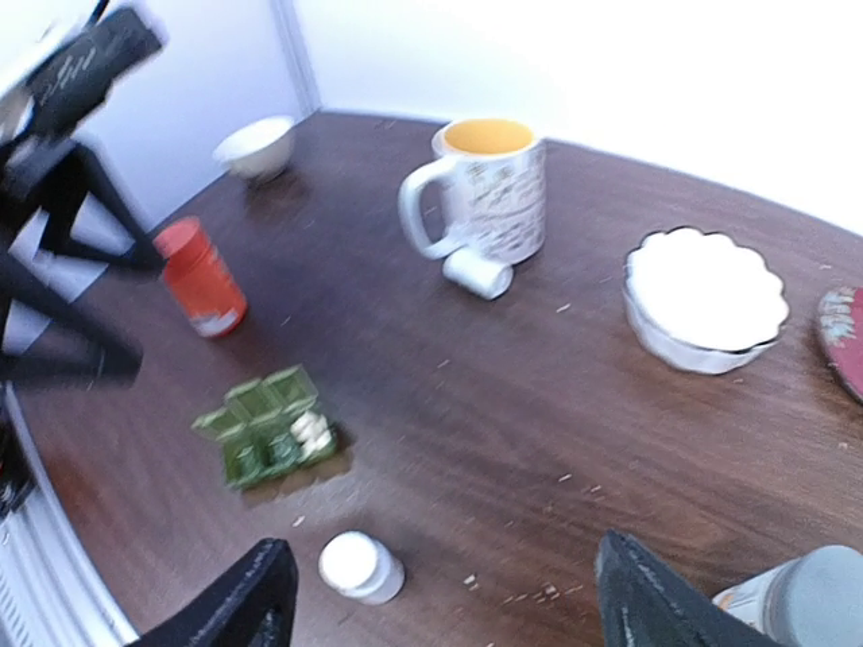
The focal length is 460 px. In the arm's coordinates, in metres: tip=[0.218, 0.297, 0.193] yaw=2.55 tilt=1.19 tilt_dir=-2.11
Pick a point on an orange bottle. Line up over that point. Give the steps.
Orange bottle: pixel (198, 279)
Spot straight below the gripper: (487, 631)
Offset right in the image ~ -0.228 m
Offset up in the image ~ 0.254 m
Image right, in the arm's axes = (cos(yaw), sin(yaw)) = (cos(2.55), sin(2.55)) = (-0.830, 0.558)
Image up, in the arm's axes = (-sin(yaw), cos(yaw)) = (-0.558, -0.830)
Move = offset right * image right + offset up * image up = -0.228 * (-0.830, 0.558) + 0.254 * (-0.558, -0.830) = (0.048, -0.338) m
Goal = tip + move = (0.218, 0.297) + (0.048, -0.338) = (0.266, -0.041) m
Length of the move = sqrt(0.048**2 + (-0.338)**2) = 0.341 m
Already lined up (within 0.02 m)? 0.341 >= 0.02, so no
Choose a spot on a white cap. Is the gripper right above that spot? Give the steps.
White cap: pixel (487, 276)
Spot straight below the gripper: (487, 631)
Offset right in the image ~ 0.019 m
Offset up in the image ~ 0.266 m
Image right, in the arm's axes = (cos(yaw), sin(yaw)) = (cos(2.55), sin(2.55)) = (-0.830, 0.558)
Image up, in the arm's axes = (-sin(yaw), cos(yaw)) = (-0.558, -0.830)
Move = offset right * image right + offset up * image up = 0.019 * (-0.830, 0.558) + 0.266 * (-0.558, -0.830) = (-0.164, -0.210) m
Goal = tip + move = (0.218, 0.297) + (-0.164, -0.210) = (0.054, 0.087) m
Length of the move = sqrt((-0.164)**2 + (-0.210)**2) = 0.266 m
Lined up (within 0.02 m)? 0.266 >= 0.02, so no
